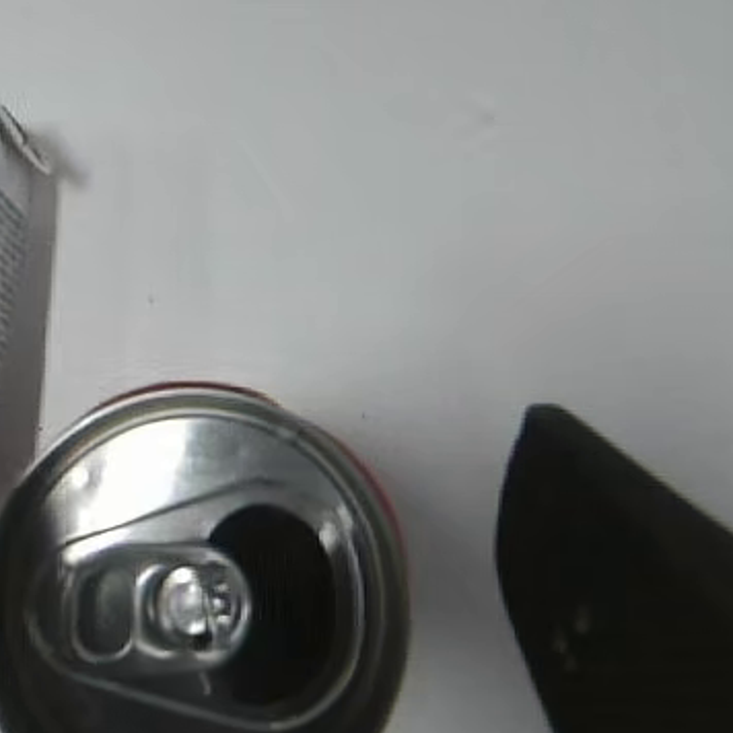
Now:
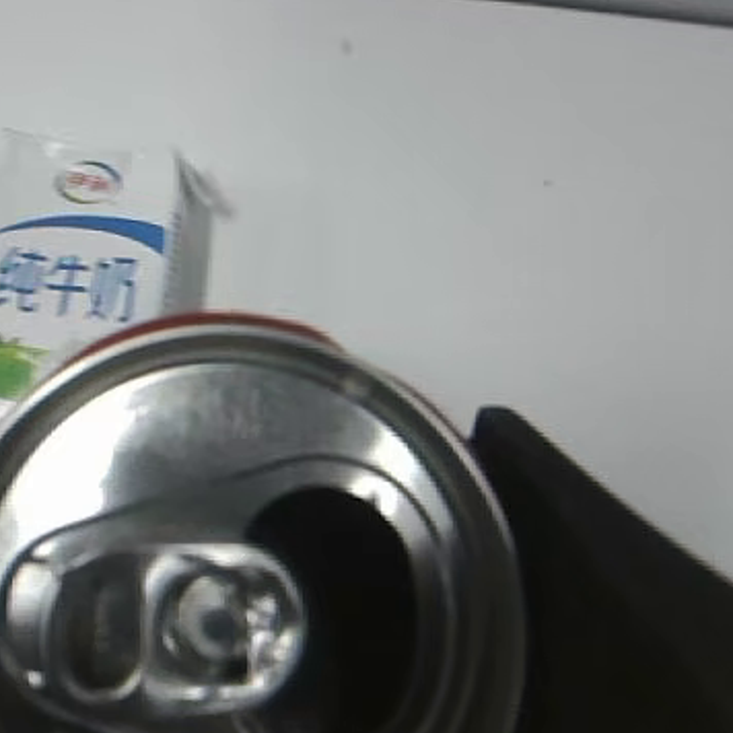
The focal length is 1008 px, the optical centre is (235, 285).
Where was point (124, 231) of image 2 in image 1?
out of view
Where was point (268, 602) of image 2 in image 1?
moved
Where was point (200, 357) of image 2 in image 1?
moved
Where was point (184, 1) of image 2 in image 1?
out of view
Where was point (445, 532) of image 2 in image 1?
moved
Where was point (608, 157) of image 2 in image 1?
[563, 86]
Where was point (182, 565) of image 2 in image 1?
moved
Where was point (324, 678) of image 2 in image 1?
moved
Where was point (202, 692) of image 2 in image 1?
moved
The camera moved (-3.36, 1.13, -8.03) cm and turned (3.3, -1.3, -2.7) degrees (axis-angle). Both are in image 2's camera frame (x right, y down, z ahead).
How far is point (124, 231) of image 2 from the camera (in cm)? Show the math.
Match in image 1: out of view, so can't triangulate
Depth by eye ≈ 32.5 cm
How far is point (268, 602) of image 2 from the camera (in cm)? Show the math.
Match in image 1: it moved, so can't triangulate
Depth by eye ≈ 8.8 cm
